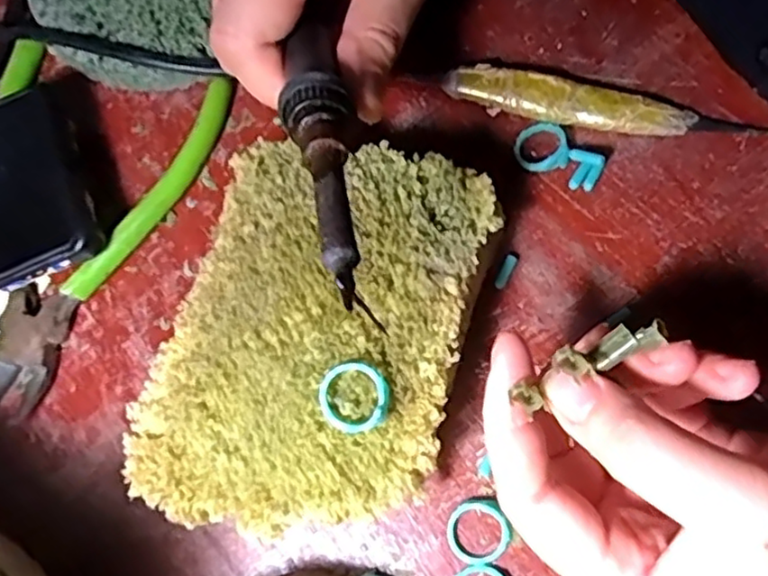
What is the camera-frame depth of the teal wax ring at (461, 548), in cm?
23.6
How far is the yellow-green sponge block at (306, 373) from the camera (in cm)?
23.6
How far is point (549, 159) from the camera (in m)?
0.267
